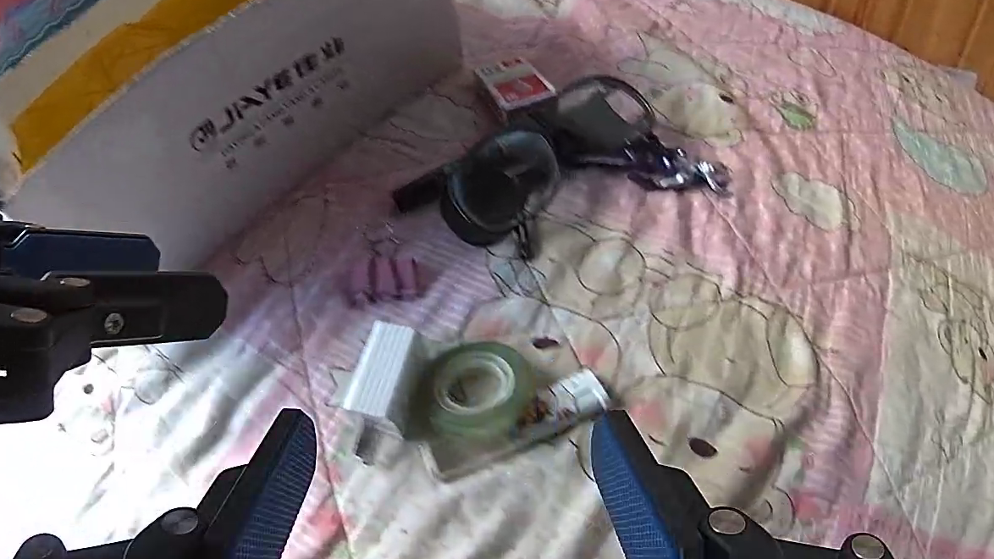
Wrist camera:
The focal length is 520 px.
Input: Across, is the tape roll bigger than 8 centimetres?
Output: no
